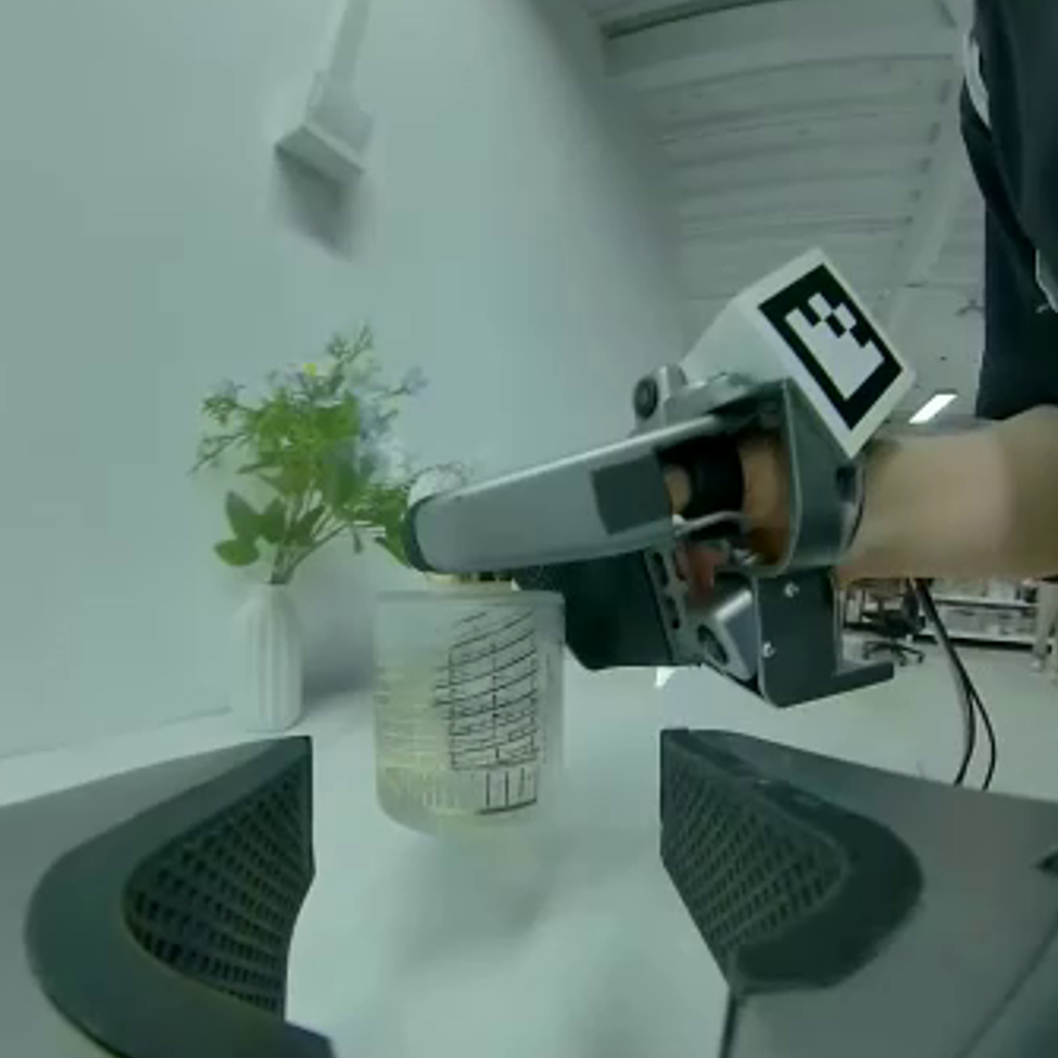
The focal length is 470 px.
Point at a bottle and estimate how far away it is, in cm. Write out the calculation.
Pixel: (472, 709)
Opposite edges: (373, 703), (560, 709)
Size in pixels = √((560 - 373)² + (709 - 703)²) = 187 px
Actual size ≈ 6.0 cm
Depth = focal length · actual size / size in pixels = 470 · 6.0 / 187 = 15.1 cm
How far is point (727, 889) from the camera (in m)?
0.064
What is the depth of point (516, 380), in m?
0.784
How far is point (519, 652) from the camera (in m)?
0.143
